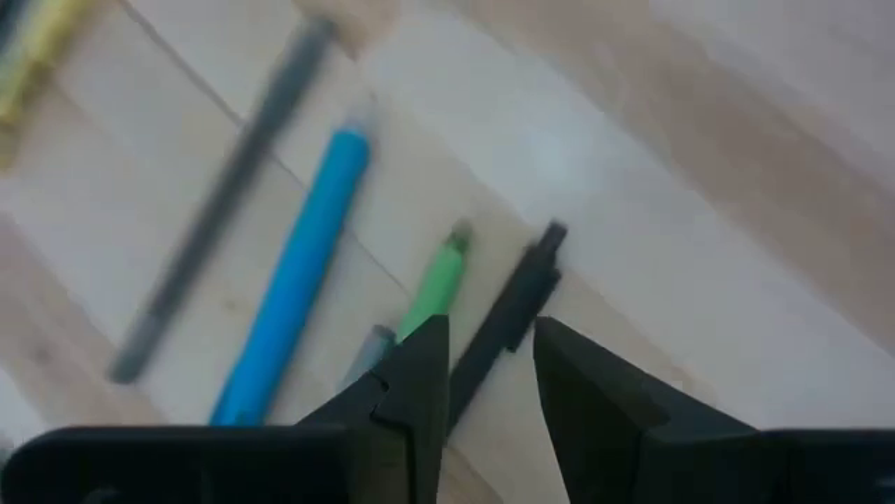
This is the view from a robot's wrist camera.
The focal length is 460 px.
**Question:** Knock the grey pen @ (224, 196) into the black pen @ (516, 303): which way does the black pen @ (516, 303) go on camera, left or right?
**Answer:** right

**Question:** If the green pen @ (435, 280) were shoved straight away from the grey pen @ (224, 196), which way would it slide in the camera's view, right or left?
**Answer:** right

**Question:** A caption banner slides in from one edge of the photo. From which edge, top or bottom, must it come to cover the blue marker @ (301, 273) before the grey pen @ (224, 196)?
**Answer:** bottom

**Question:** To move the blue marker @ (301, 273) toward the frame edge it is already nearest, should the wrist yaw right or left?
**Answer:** right

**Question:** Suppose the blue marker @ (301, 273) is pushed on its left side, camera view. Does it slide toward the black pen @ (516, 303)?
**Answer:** yes

